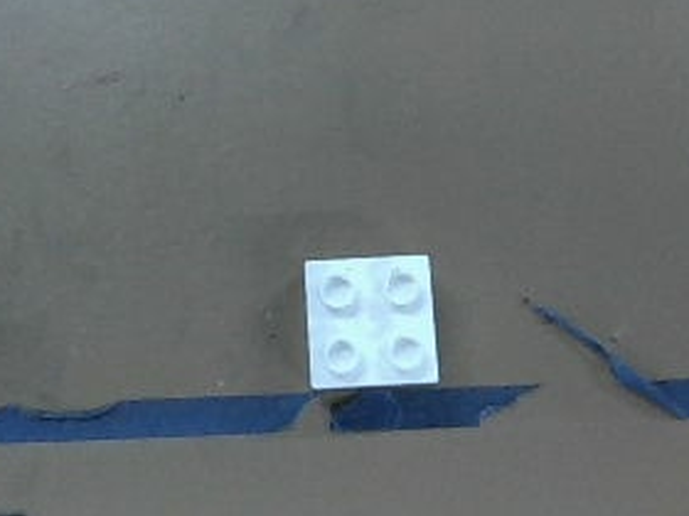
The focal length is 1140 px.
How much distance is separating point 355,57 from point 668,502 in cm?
14.2

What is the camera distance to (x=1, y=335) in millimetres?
305

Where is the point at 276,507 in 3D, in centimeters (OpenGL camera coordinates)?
(-1.8, -6.4, -30.1)

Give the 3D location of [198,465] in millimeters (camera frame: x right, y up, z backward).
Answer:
(-38, -53, -302)

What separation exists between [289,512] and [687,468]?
103mm

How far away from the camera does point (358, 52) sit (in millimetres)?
313

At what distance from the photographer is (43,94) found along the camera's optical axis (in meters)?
0.312

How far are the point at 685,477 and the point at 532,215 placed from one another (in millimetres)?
77

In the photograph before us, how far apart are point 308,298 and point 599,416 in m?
0.082

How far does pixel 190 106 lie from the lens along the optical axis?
0.311 metres

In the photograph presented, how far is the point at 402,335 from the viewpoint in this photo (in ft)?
0.928

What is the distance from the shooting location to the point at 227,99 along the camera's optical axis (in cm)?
31.2

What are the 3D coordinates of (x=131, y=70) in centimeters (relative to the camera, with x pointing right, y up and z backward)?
(-5.9, 5.2, -31.2)

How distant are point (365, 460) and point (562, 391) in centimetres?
5.4

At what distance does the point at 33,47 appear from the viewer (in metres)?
0.313

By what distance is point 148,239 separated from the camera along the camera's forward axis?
0.308m

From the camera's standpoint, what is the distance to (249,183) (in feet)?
1.016

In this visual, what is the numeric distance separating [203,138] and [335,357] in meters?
0.073
